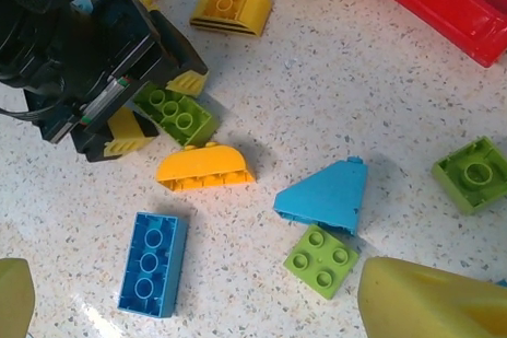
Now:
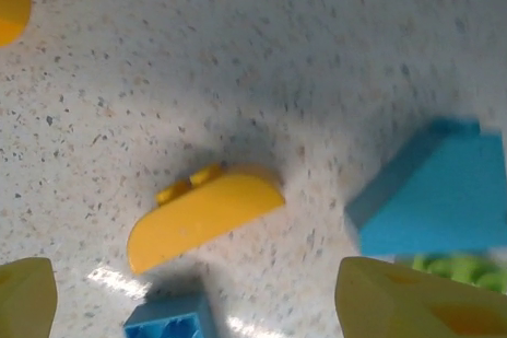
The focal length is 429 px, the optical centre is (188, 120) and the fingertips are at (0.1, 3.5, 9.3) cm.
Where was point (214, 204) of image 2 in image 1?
[210, 157]
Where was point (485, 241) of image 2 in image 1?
[340, 220]
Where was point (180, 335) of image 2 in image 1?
[164, 229]
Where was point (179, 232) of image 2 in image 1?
[187, 166]
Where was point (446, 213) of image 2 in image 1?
[324, 199]
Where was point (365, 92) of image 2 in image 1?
[321, 144]
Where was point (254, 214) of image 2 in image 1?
[232, 180]
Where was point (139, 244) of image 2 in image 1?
[164, 167]
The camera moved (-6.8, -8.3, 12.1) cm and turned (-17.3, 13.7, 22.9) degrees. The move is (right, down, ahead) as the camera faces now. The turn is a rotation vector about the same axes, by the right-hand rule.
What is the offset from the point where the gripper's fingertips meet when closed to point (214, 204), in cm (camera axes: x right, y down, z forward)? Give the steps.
In image 1: (210, 157)
Lens distortion: small
Without the rotation = (210, 157) rotated by (17.3, -13.7, -22.9) degrees = (95, 37)
Parallax in y = 37 − 204 = -167 px
Pixels from centre = 37 − 120 = -83 px
Depth = (focal length × move down − pixels from centre × move ahead) / parallax = (429 × (-8.3) − (-83) × 12.1) / (-167) = (-3560.7 − (-1004.3)) / (-167) = -2556.4 / (-167) = 15.3 cm
Right of the camera = (x − centre x) × depth / focal length = (214 − 188) × 15.3 / 429 = 0.9 cm
Down from the camera = (y − centre y) × depth / focal length = (204 − 120) × 15.3 / 429 = 3.0 cm
Offset = (right, down, depth) − fingertips = (0.9, 3.0, 15.3) − (0.1, 3.5, 9.3) = (0.8, -0.5, 6.0) cm
Between the fingers? no
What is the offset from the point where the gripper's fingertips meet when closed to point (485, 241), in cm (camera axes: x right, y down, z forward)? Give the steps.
In image 1: (340, 220)
Lens distortion: small
Without the rotation = (340, 220) rotated by (17.3, -13.7, -22.9) degrees = (233, 47)
Parallax in x = 233 − 485 = -252 px
Pixels from centre = 233 − 188 = 45 px
Depth = (focal length × move right − pixels from centre × move ahead) / parallax = (429 × (-6.8) − 45 × 12.1) / (-252) = (-2917.2 − 544.5) / (-252) = -3461.7 / (-252) = 13.7 cm
Right of the camera = (x − centre x) × depth / focal length = (485 − 188) × 13.7 / 429 = 9.5 cm
Down from the camera = (y − centre y) × depth / focal length = (241 − 120) × 13.7 / 429 = 3.9 cm
Offset = (right, down, depth) − fingertips = (9.5, 3.9, 13.7) − (0.1, 3.5, 9.3) = (9.4, 0.4, 4.4) cm
Between the fingers? no
